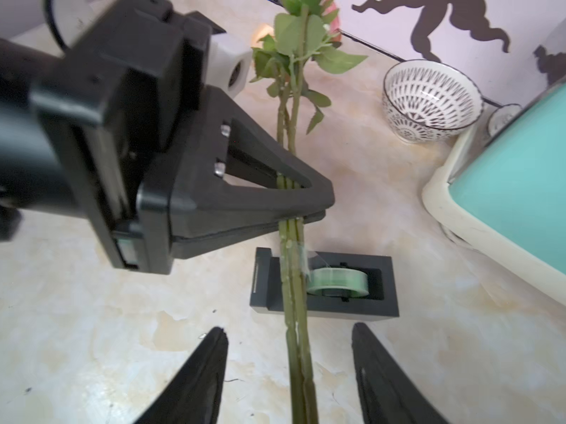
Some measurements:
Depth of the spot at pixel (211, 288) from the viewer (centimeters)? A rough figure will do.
about 24 cm
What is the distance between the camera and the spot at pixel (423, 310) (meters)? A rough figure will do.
about 0.23 m
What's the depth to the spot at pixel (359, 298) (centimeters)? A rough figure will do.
about 18 cm
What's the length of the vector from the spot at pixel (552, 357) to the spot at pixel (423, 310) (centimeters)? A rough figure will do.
about 12 cm
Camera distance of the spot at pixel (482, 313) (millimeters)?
about 232 mm
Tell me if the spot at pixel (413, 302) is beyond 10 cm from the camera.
yes
